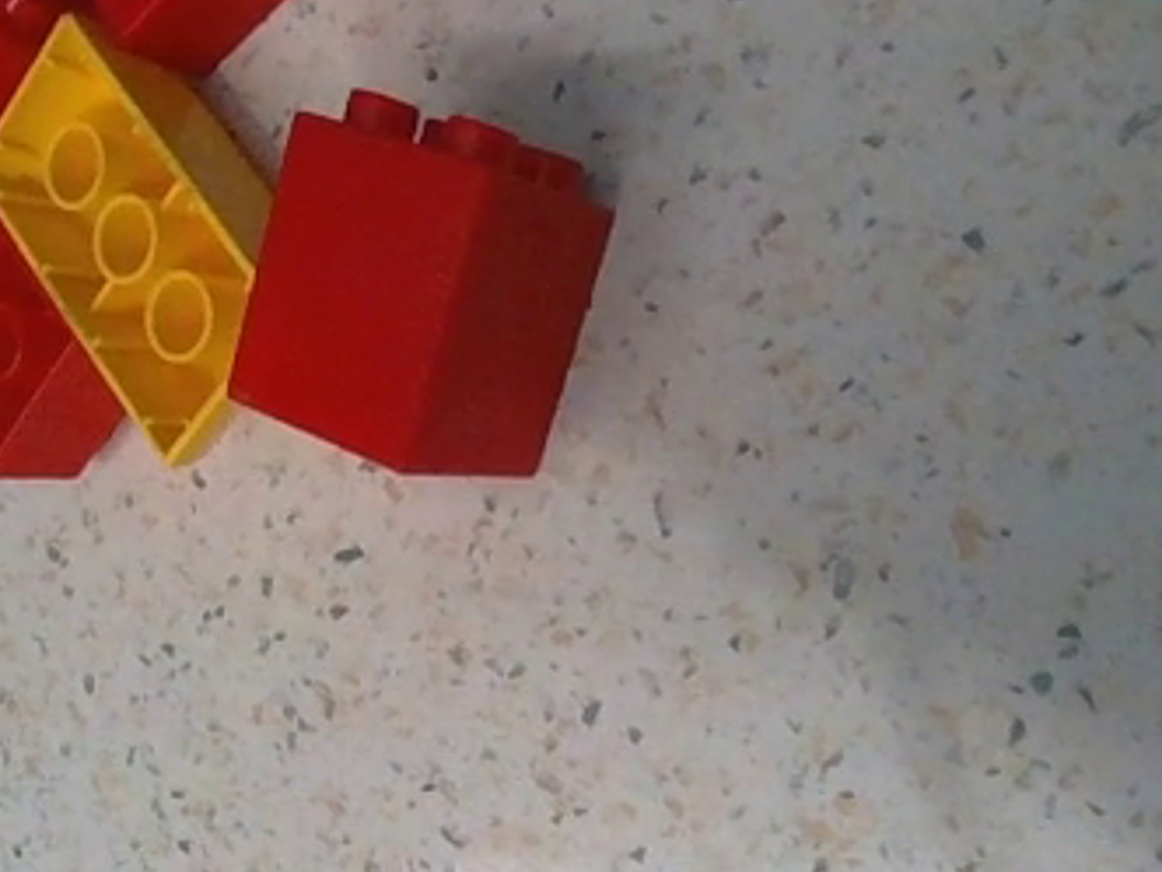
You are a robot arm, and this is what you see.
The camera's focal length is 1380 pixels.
Query: Should a rope on the yellow brick located at [127, 236] be pulled rightwards to centre it in the frame?
Result: yes
Query: Which side border of the image, right or left, has more space between it and the yellow brick located at [127, 236]?
Result: right
